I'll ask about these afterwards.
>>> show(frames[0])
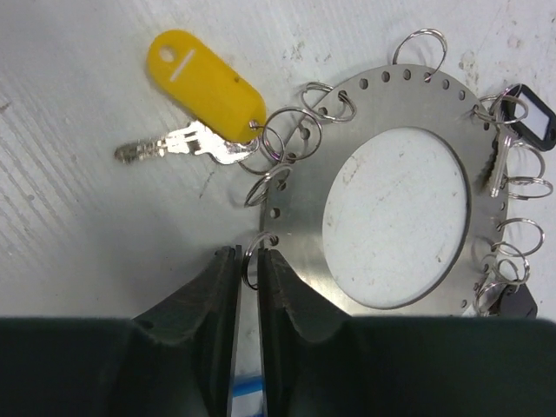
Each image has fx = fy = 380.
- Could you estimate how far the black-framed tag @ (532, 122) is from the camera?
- The black-framed tag @ (532, 122) sits 0.203 m from the camera.
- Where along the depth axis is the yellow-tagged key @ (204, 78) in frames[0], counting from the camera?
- The distance between the lens and the yellow-tagged key @ (204, 78) in frames[0] is 0.131 m.
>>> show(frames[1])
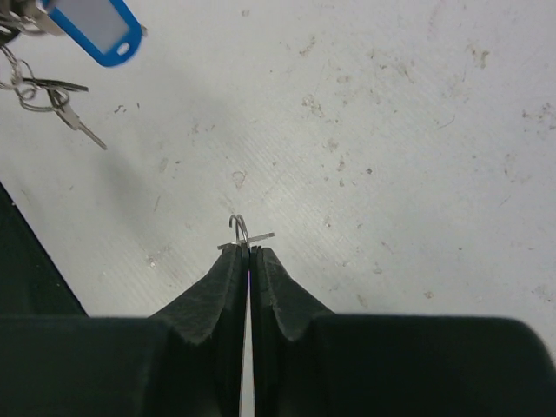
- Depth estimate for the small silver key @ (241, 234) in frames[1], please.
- The small silver key @ (241, 234) in frames[1] appears at a camera distance of 0.271 m.
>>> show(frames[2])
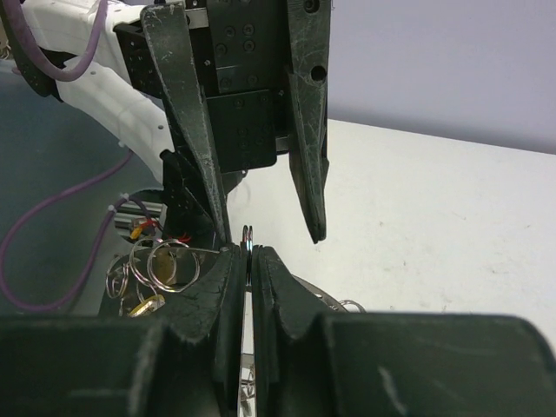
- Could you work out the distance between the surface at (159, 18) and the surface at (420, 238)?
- Straight-line distance, the surface at (159, 18) to the surface at (420, 238): 0.529 m.
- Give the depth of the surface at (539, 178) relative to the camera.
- Judging by eye, the surface at (539, 178) is 0.746 m from the camera.
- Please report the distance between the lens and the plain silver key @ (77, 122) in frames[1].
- From where the picture was taken, the plain silver key @ (77, 122) in frames[1] is about 0.291 m away.
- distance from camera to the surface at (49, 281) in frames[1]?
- The camera depth at the surface at (49, 281) in frames[1] is 0.264 m.
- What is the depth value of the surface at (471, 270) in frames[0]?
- Relative to the camera, the surface at (471, 270) in frames[0] sits at a depth of 0.204 m.
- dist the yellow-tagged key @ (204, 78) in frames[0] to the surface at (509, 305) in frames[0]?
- The distance separating the yellow-tagged key @ (204, 78) in frames[0] and the surface at (509, 305) in frames[0] is roughly 0.201 m.
